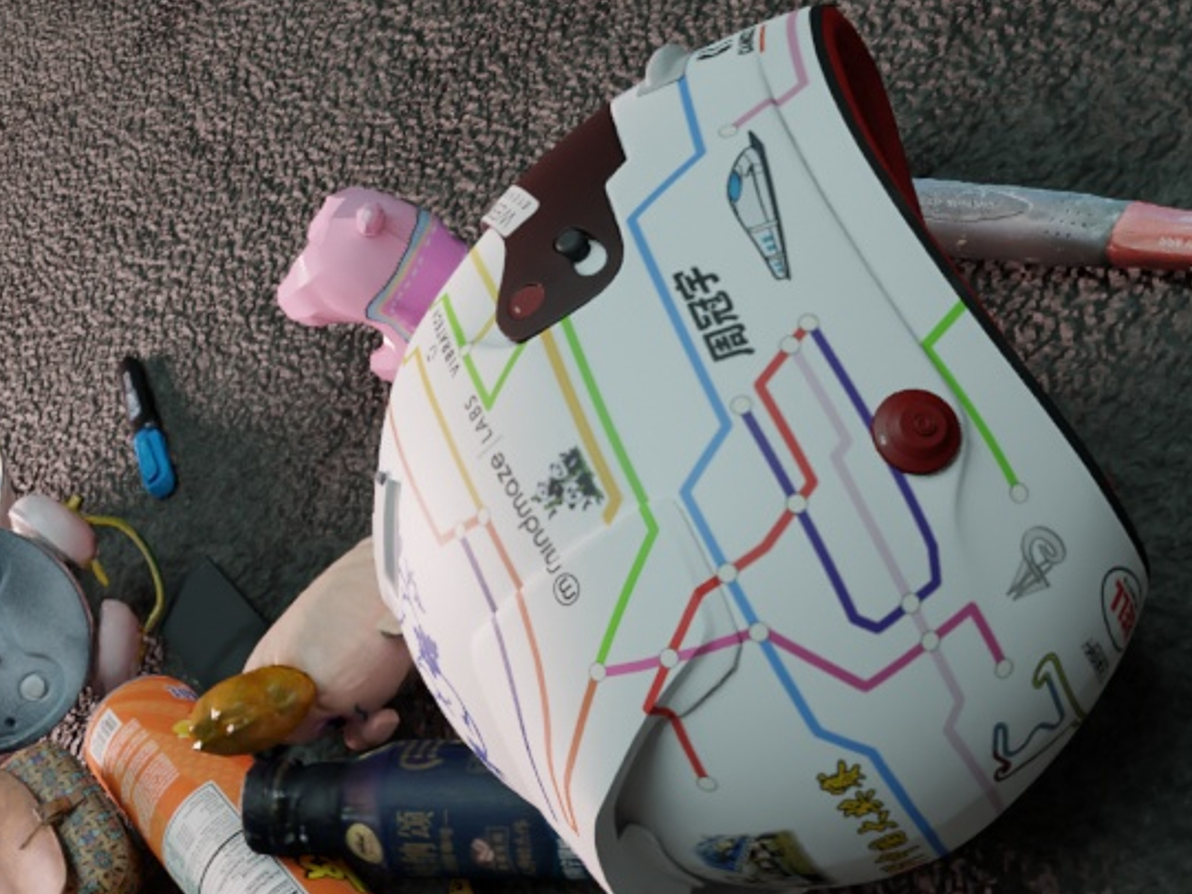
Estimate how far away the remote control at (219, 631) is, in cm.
100.0
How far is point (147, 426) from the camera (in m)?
1.137
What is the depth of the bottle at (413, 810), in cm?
81.1
